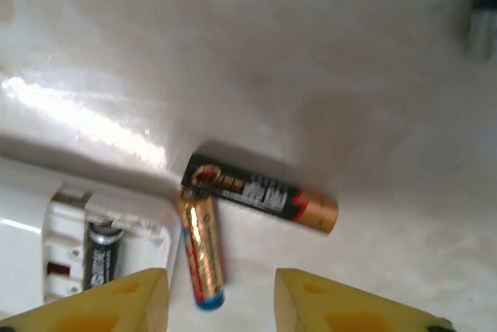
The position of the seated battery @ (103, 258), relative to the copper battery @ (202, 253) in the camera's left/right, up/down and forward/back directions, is 2.9 cm to the left, 0.0 cm down and 0.4 cm back.
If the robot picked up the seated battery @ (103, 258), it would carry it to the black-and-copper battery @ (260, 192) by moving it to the right in the frame.
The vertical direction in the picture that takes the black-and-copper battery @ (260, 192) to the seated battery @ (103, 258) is down.
